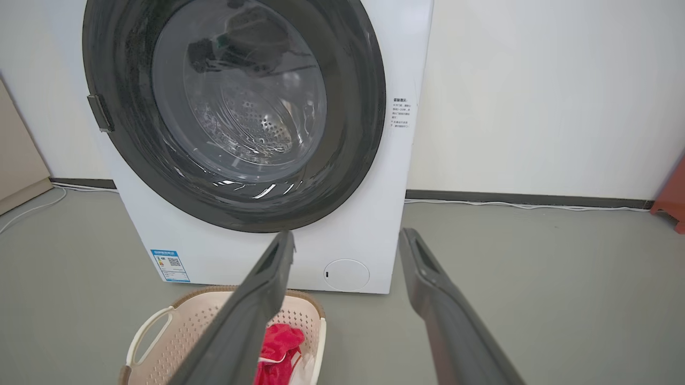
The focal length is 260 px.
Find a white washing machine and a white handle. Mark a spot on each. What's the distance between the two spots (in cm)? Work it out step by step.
White washing machine: at (250, 92), depth ≈ 48.7 cm
White handle: at (165, 310), depth ≈ 47.7 cm
Offset in the image plane ≈ 43.2 cm
Depth offset = 48.7 − 47.7 = 1.0 cm
Straight-line distance = √(offset in the image plane² + depth offset²) = √(43.2² + 1.0²) = 43.2 cm
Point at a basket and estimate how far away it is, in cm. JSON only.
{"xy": [191, 312], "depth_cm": 52.9}
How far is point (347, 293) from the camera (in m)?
0.702
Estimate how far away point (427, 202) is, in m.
1.097
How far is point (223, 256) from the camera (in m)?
0.648
